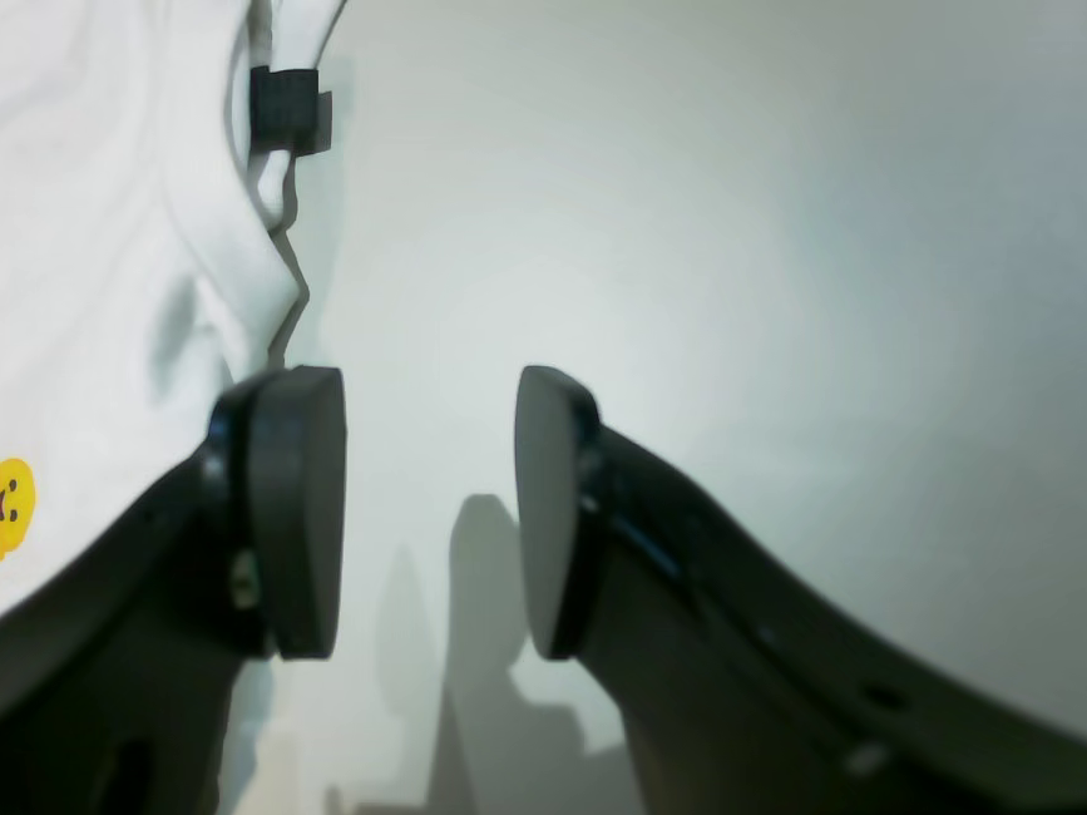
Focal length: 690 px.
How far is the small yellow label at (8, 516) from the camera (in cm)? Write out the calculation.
True size ≈ 2.9 cm
Endpoints: (4, 462), (11, 549)
Size in the image = sqrt((11 - 4)^2 + (549 - 462)^2) = 87 px
Distance from the camera = focal length * true size / size in the image = 690 * 2.9 / 87 = 23.0 cm
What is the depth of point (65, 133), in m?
0.233
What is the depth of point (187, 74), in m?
0.204
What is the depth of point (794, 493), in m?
0.169
